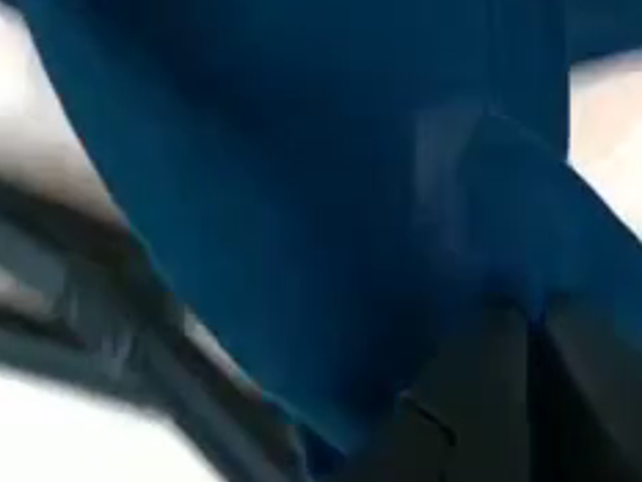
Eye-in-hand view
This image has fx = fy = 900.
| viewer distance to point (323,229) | 5.6 in |
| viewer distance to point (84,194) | 13.8 in |
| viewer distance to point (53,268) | 12.7 in |
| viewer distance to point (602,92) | 13.4 in |
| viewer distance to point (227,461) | 11.7 in |
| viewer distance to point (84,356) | 13.8 in |
